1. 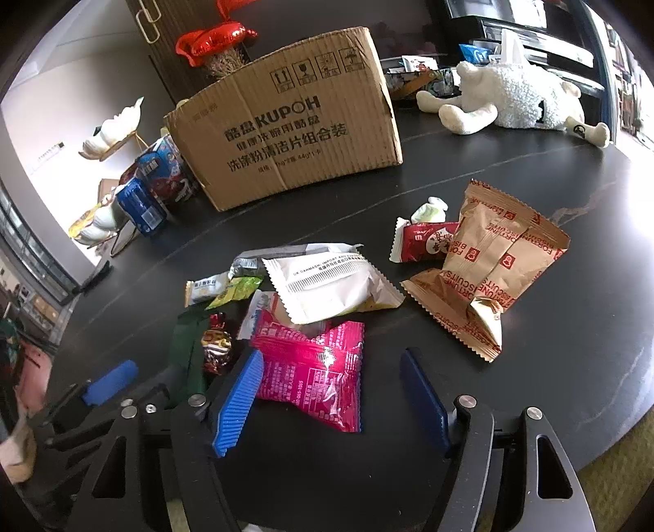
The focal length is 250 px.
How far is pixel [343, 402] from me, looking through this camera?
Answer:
108 millimeters
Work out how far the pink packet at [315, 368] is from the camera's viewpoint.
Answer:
111 millimeters
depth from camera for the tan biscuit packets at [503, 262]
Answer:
93 millimeters
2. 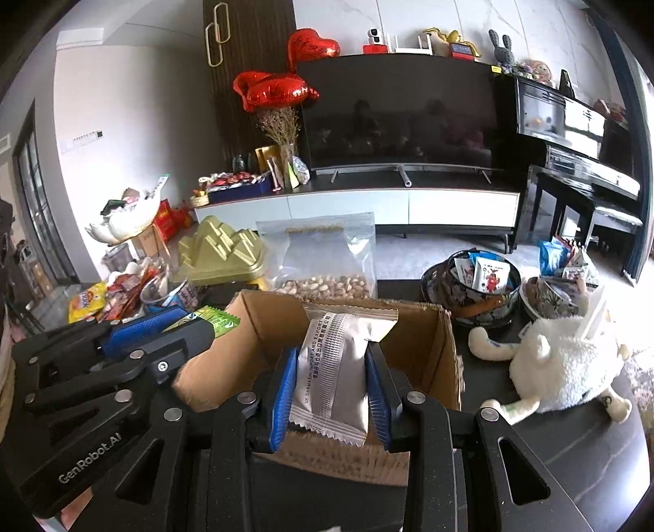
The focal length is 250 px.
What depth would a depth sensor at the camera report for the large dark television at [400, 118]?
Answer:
1190 millimeters
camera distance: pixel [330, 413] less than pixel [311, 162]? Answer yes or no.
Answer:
yes
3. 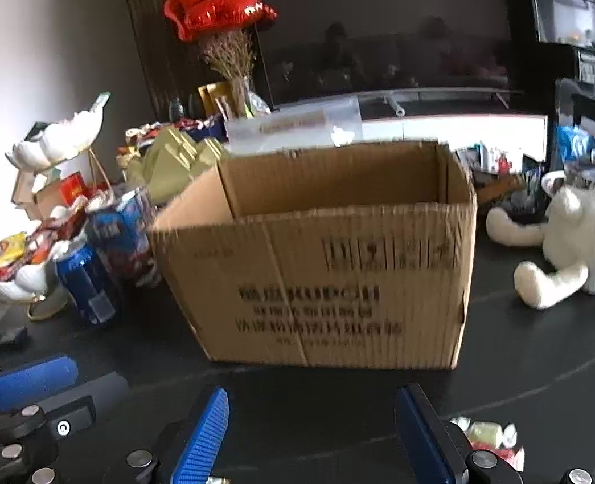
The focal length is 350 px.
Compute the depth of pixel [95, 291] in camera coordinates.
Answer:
393 millimeters
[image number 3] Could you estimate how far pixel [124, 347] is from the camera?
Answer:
367 millimeters
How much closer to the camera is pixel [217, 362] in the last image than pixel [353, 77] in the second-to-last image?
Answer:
743 millimeters
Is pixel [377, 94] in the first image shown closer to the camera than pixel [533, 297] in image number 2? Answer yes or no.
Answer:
yes
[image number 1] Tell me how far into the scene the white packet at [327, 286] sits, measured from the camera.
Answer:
129 millimeters
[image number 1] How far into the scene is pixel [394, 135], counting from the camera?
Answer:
207 millimeters
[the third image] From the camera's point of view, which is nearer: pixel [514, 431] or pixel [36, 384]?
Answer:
pixel [36, 384]
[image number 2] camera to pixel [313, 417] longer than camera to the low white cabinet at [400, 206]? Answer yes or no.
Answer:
no
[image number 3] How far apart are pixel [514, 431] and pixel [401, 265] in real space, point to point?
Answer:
148 millimeters
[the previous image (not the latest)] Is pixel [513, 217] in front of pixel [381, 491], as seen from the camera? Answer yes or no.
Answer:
no
